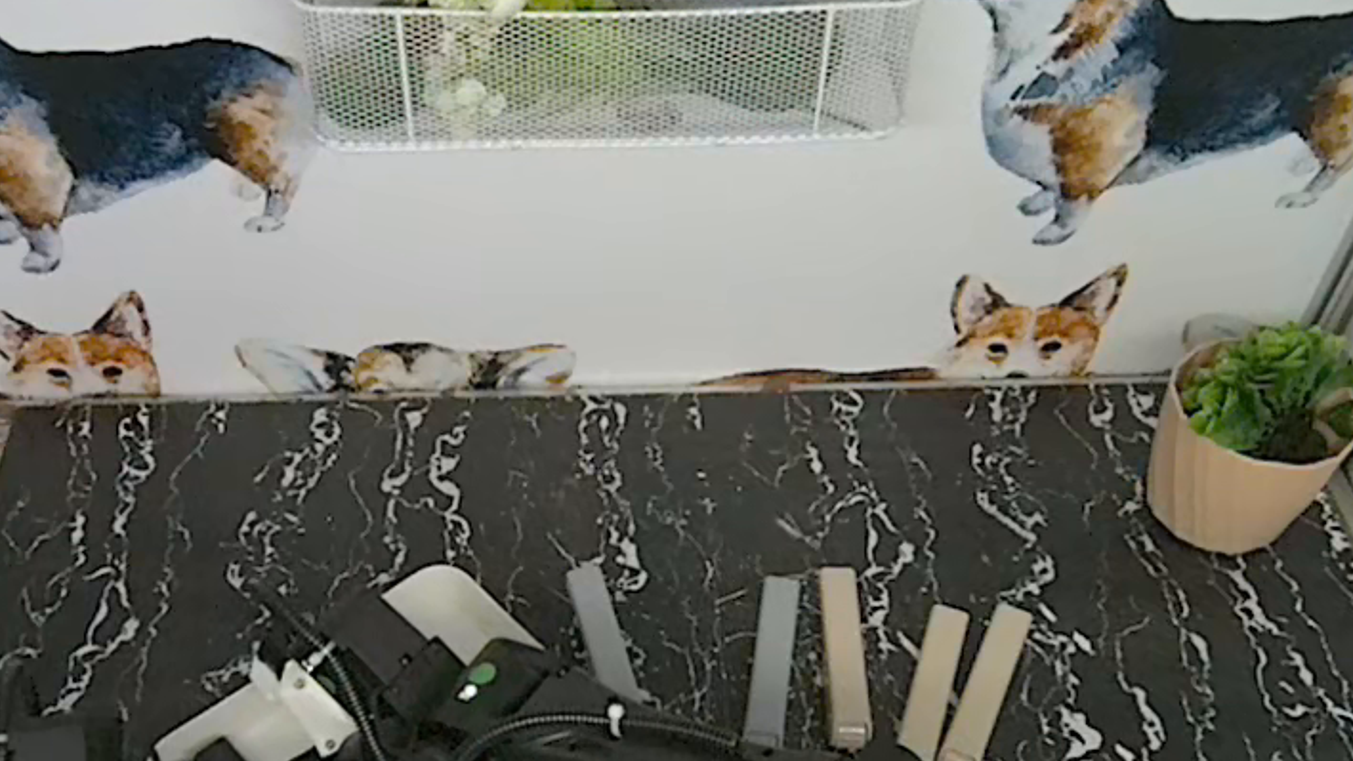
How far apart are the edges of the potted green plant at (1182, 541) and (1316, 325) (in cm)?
18.5
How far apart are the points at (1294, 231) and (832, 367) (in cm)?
38.8
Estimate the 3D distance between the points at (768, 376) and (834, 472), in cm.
13.6
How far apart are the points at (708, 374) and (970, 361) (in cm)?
23.4
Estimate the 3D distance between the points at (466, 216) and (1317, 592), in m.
0.731
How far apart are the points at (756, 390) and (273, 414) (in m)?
0.422
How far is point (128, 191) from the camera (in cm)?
111.3
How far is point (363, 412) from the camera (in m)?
1.240
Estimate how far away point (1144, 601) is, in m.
1.101
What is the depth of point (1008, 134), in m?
1.096
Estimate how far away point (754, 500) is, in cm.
117.7
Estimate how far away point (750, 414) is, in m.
1.236
